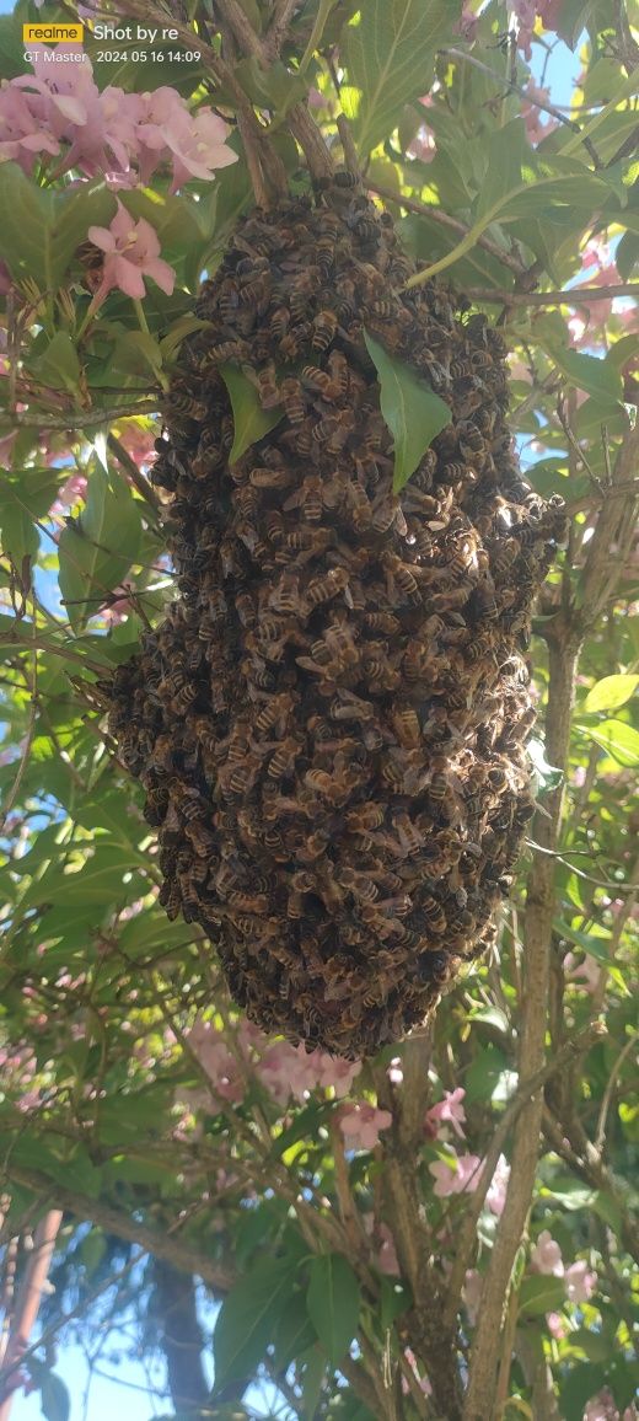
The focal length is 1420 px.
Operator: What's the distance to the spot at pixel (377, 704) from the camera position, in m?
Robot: 0.444 metres
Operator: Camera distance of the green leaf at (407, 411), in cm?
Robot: 43.0 centimetres
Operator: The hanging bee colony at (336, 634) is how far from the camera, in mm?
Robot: 429 millimetres
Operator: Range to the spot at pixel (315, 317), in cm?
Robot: 45.1 centimetres
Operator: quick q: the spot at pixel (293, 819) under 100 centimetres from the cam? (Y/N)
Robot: Y
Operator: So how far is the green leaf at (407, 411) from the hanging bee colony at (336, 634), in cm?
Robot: 7.1 centimetres
